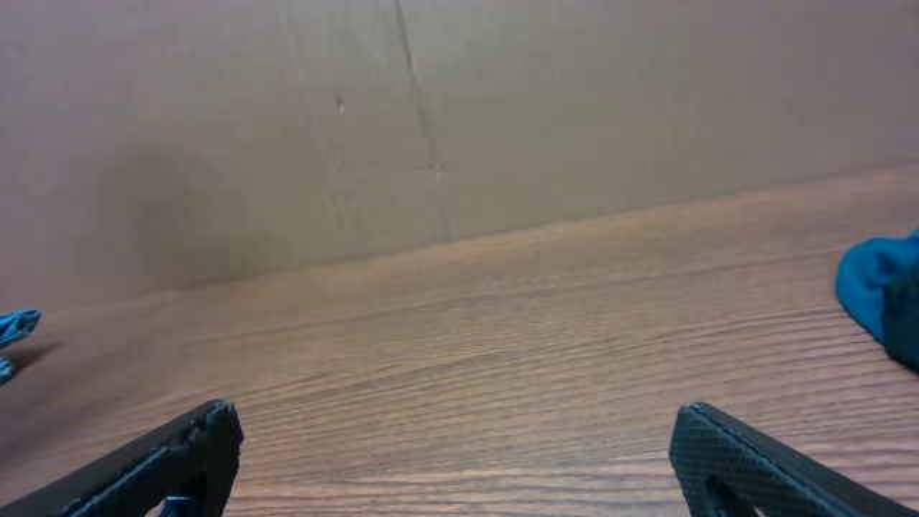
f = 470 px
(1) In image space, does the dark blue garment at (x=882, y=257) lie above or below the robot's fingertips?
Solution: above
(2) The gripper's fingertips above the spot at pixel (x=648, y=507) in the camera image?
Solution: yes
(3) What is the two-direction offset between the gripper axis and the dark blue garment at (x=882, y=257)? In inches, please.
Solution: 13.3 inches to the right and 3.2 inches down
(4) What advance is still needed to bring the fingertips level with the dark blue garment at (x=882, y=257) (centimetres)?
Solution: ~26.4 centimetres
